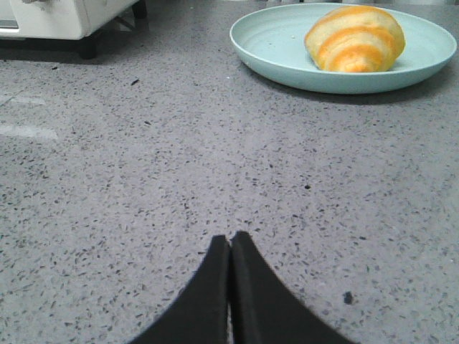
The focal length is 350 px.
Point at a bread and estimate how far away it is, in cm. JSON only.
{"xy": [355, 37], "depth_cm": 28.5}
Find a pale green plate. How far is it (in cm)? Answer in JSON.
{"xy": [279, 39], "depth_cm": 38.8}
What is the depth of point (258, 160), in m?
0.223
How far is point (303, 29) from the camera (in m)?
0.407
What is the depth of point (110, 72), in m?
0.332
